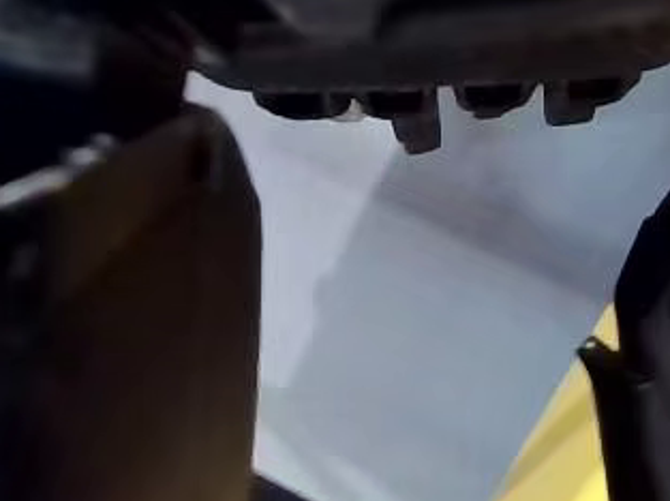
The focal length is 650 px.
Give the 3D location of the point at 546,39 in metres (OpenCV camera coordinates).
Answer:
(0.023, -0.023, 0.067)

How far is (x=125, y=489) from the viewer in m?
0.055

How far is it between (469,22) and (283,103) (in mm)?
41

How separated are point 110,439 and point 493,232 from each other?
0.903 metres

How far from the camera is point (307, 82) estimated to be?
0.074 m

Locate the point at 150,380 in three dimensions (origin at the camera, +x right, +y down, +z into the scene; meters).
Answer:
(-0.015, 0.011, 0.056)

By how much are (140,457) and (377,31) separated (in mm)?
45

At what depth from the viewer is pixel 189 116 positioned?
2.38 inches

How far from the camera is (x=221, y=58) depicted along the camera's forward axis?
67 millimetres

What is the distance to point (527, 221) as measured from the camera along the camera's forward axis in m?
0.905

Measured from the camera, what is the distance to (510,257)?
36.15 inches

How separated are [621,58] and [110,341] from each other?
63mm

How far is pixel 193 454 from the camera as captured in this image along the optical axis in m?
0.064

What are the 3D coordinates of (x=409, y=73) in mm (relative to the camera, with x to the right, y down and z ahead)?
(9, -21, 75)

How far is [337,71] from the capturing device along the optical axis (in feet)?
0.239

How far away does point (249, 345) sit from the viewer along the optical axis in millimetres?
74

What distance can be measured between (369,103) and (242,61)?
1.60 inches
